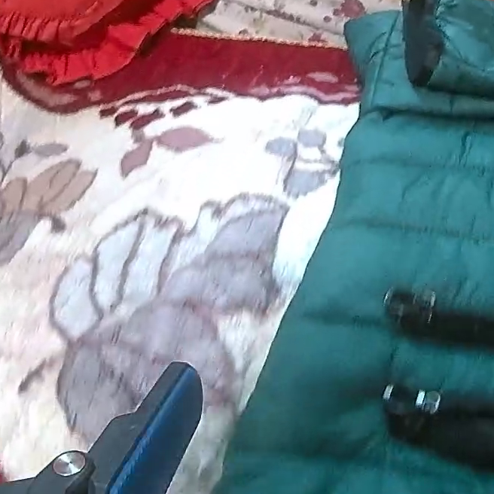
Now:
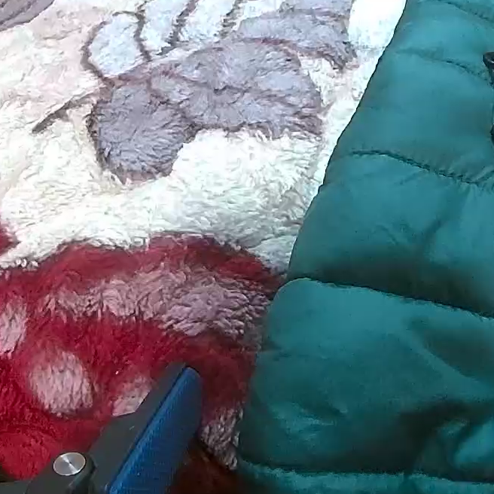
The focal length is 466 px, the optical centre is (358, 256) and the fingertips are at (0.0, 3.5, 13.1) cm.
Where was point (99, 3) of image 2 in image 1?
[61, 246]
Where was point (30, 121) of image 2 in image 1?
[15, 379]
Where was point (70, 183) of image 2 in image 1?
[50, 443]
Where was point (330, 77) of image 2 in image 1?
[250, 330]
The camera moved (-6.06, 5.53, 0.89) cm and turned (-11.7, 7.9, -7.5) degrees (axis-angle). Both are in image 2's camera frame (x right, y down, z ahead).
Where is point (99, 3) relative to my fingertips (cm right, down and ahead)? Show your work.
In image 1: (61, 246)
Lens distortion: significant, but it mostly cancels in the depth
Corrected for the turn = (61, 246) rotated by (11.7, -7.9, 7.5) degrees = (-41, 93)
Shift in x = -41 - 99 = -140 px
Pixels from centre = -41 - 358 = -399 px
Depth = (focal length * move right - pixels from centre * move ahead) / shift = (466 * (-6.06) - (-399) * 0.89) / (-140) = (-2823.96 - (-355.11)) / (-140) = -2468.85 / (-140) = 17.6 cm
Right of the camera ~ -12.6 cm
Down from the camera ~ -12.3 cm
Offset = (right, down, depth) - fingertips = (-12.6, -12.3, 17.6) - (0.0, 3.5, 13.1) = (-12.6, -15.8, 4.5) cm
Between the fingers? no
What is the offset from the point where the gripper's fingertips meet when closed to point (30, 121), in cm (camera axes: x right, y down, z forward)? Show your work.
In image 1: (15, 379)
Lens distortion: too large to triangulate
Estimated depth ~ 14.5 cm
Right of the camera ~ -13.0 cm
Down from the camera ~ -5.4 cm
Offset = (right, down, depth) - fingertips = (-13.0, -5.4, 14.5) - (0.0, 3.5, 13.1) = (-13.0, -8.9, 1.4) cm
Between the fingers? no
